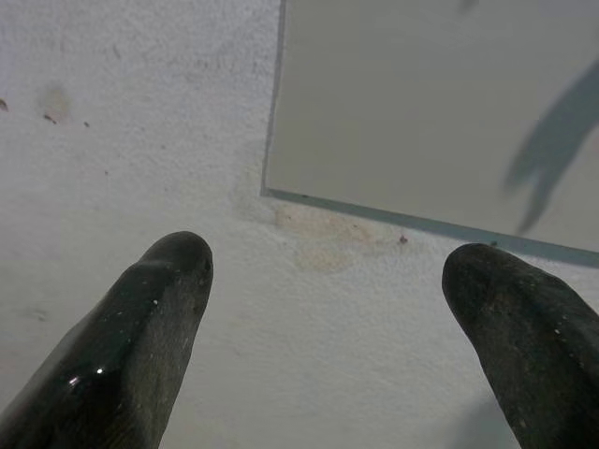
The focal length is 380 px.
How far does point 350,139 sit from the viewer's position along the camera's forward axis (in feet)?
0.69

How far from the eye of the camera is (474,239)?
0.725 ft

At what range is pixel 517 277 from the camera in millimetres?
78

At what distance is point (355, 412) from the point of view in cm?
30.4

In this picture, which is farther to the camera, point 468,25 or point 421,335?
point 421,335

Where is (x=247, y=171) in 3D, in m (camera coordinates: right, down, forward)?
(-0.034, -0.030, 0.230)

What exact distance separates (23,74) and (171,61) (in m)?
0.10

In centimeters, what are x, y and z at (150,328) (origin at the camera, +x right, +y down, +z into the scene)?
(-2.6, 1.8, 6.4)

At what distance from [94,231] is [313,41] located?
0.20 meters

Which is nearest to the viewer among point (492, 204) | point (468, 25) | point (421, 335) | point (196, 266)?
point (196, 266)

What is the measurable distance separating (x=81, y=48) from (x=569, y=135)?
0.879 ft

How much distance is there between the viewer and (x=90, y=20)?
0.687 feet

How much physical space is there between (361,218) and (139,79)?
15.3 cm

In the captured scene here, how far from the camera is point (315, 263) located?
24.9 centimetres

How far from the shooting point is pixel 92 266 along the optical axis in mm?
288

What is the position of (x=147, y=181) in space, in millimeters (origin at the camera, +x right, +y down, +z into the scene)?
(-102, -26, 247)

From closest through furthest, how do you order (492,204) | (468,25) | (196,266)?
(196,266) < (468,25) < (492,204)

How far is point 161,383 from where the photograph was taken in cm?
7.0

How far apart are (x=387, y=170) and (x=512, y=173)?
65 millimetres

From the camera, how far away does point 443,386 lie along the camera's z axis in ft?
0.90

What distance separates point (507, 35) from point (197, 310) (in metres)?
0.18

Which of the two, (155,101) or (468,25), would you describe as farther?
(155,101)

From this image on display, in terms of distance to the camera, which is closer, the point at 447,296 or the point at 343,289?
the point at 447,296
